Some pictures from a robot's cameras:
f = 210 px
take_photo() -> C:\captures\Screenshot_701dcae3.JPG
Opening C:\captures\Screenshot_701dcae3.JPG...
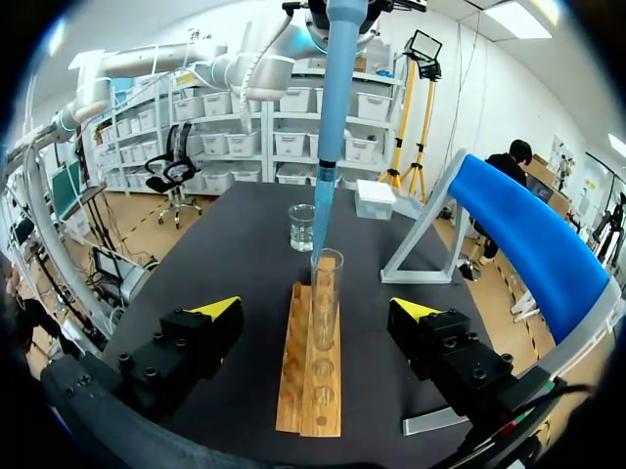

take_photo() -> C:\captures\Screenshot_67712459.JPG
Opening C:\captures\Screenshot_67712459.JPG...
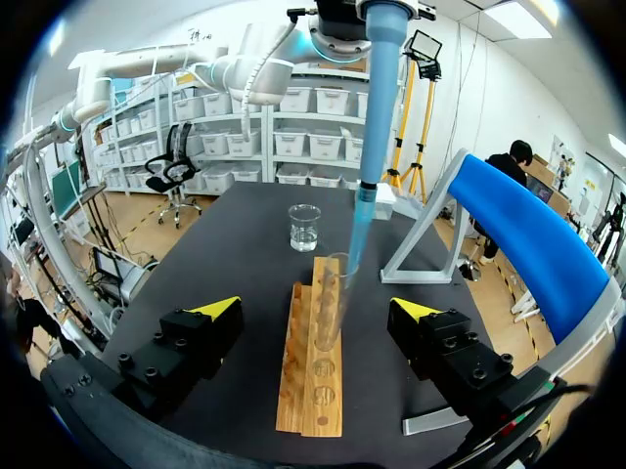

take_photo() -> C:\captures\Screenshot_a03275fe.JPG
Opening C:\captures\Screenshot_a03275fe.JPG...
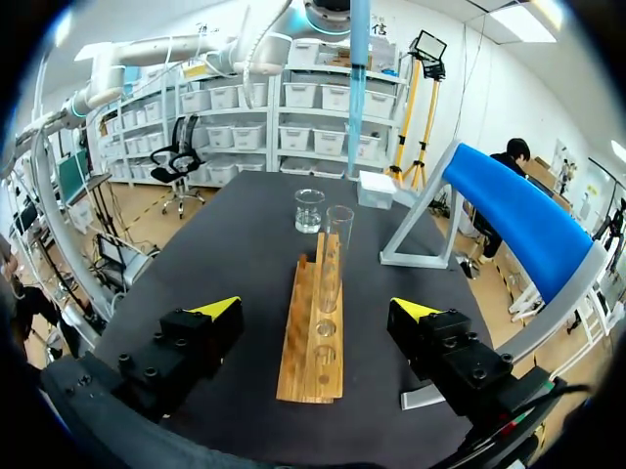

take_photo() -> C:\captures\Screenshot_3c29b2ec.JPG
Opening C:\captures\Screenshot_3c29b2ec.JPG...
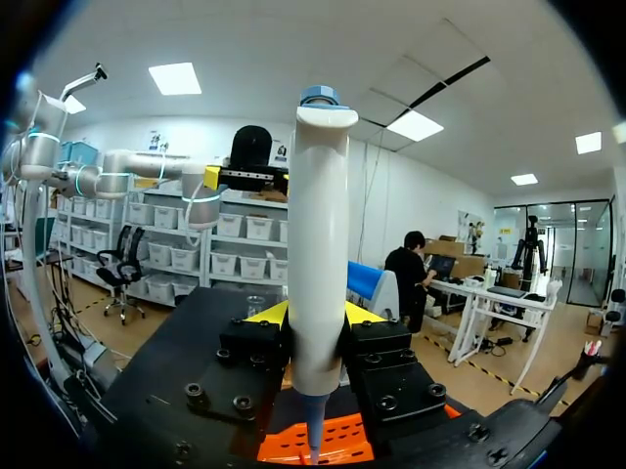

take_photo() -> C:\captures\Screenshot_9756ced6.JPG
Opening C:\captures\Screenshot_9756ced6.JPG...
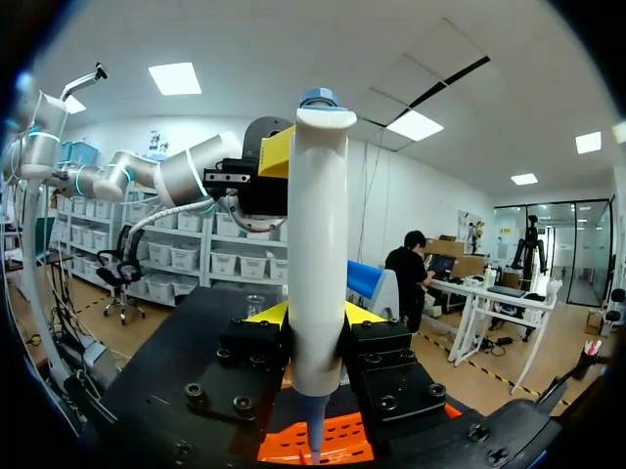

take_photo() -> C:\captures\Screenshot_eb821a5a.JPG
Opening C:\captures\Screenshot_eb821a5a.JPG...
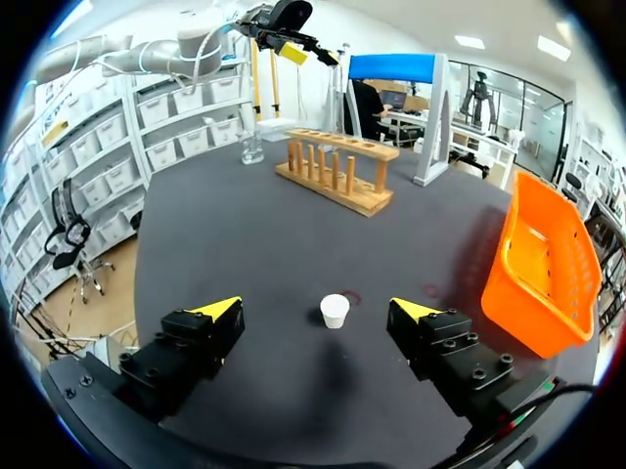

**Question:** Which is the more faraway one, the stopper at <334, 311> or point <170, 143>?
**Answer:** point <170, 143>

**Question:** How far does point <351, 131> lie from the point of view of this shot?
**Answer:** approx. 1.70 metres

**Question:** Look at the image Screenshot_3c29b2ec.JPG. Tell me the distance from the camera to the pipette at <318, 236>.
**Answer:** approx. 0.07 metres

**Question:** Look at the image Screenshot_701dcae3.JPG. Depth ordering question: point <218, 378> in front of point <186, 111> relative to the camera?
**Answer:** yes

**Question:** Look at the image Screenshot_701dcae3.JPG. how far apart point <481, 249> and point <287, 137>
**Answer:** approx. 2.26 metres

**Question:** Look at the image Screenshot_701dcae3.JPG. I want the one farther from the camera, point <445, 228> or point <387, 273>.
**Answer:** point <445, 228>

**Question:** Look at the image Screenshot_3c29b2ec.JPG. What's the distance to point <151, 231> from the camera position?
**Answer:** approx. 2.07 metres

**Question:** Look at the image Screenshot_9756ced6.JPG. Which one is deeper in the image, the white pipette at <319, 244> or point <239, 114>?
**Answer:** point <239, 114>

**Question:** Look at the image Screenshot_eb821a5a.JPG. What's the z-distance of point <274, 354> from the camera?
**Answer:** approx. 0.14 metres

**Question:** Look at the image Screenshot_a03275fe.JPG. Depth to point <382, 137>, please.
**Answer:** approx. 2.02 metres

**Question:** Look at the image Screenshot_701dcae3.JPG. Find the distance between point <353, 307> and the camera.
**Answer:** approx. 0.33 metres

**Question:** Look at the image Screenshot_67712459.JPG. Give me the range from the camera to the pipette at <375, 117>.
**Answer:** approx. 0.07 metres

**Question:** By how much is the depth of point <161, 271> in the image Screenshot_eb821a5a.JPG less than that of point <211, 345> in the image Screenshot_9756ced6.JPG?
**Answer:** 0.23 metres

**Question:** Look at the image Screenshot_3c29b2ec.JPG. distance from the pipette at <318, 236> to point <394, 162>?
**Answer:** approx. 3.59 metres

